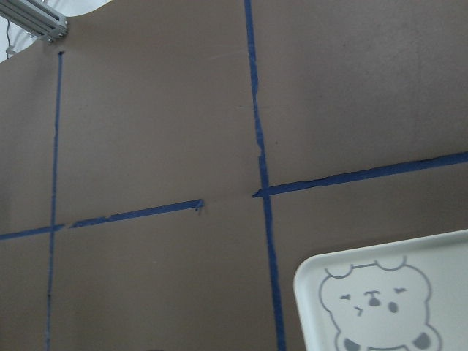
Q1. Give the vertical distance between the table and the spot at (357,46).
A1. Its height is 0.000 m.

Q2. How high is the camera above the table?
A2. It's 0.371 m up.

